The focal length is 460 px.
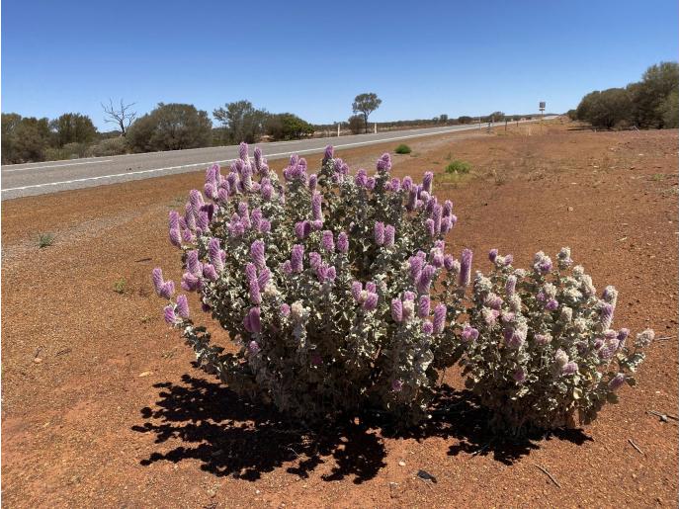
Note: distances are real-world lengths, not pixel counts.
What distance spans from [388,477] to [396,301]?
3.24ft

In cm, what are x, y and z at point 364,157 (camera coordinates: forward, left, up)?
(1856, -99, 390)

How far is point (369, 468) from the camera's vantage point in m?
2.39

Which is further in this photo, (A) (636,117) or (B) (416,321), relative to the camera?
(A) (636,117)

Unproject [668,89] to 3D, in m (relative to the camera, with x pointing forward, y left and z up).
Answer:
(37.78, -26.96, 13.52)

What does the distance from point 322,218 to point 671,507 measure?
226cm

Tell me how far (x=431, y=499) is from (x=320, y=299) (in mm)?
1072

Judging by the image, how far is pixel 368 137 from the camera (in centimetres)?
3790

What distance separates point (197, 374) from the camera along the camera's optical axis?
342 cm

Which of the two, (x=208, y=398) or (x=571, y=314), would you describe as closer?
(x=571, y=314)

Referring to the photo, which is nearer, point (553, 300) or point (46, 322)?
point (553, 300)

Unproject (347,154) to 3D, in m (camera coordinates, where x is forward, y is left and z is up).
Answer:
(20.55, -0.35, 4.44)

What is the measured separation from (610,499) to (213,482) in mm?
1883

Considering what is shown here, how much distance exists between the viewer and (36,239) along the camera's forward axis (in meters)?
6.85

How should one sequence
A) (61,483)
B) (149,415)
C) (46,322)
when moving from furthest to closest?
(46,322) → (149,415) → (61,483)

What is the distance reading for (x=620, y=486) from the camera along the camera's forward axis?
2198 millimetres

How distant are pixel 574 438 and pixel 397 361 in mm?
1246

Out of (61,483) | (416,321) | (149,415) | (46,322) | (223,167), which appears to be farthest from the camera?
(223,167)

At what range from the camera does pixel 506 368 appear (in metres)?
2.42

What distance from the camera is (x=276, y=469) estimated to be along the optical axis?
7.88ft

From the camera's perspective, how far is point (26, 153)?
27.7 meters

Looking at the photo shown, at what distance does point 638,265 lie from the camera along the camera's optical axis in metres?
4.79

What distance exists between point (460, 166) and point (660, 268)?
29.3 ft
